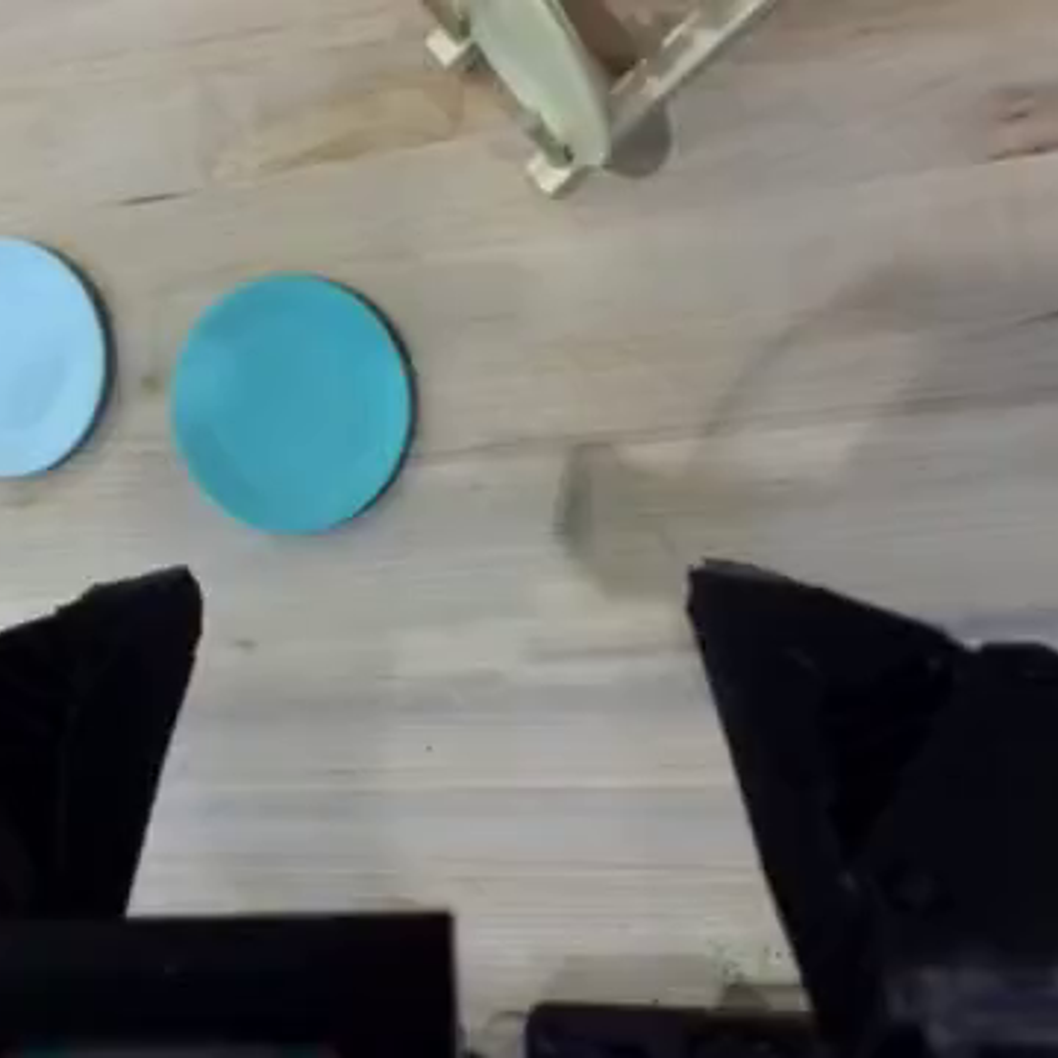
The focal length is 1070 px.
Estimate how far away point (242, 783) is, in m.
0.51
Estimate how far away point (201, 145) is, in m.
0.49
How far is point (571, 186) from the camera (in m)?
0.45
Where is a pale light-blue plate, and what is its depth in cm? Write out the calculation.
Pixel: (1, 333)
Endpoints: (5, 239), (5, 477)
Apparent size = 477 - 239 = 238 px
Real size ≈ 11.5 cm
Distance = focal length × real size / apparent size = 1070 × 11.5 / 238 = 51.7 cm
